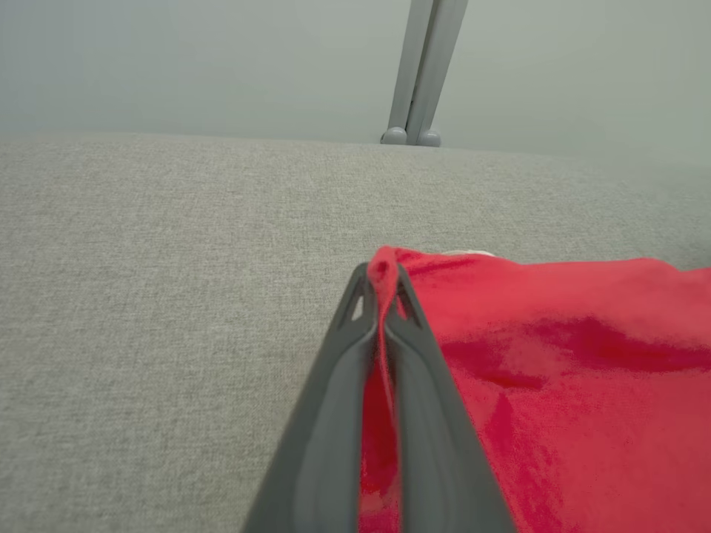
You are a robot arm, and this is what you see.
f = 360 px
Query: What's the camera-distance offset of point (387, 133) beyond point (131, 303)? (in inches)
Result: Around 16.7 in.
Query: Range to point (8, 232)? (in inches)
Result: Around 7.6 in.
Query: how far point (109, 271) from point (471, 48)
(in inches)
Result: Around 22.0 in.
